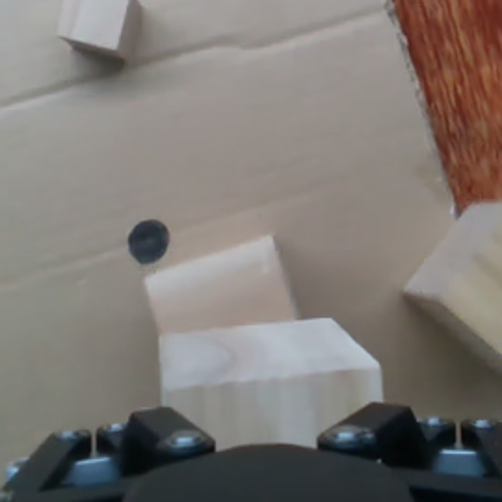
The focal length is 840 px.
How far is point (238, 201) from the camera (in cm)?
43.2
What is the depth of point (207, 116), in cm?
43.3
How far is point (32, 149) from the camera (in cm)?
43.3
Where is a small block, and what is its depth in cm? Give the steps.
Position in the image: (224, 290)
Endpoints: (155, 317), (285, 276)
Size in the image = √((285 - 155)² + (317 - 276)²) = 136 px
Real size ≈ 6.0 cm
Distance = focal length × real size / size in the image = 840 × 6.0 / 136 = 37.1 cm
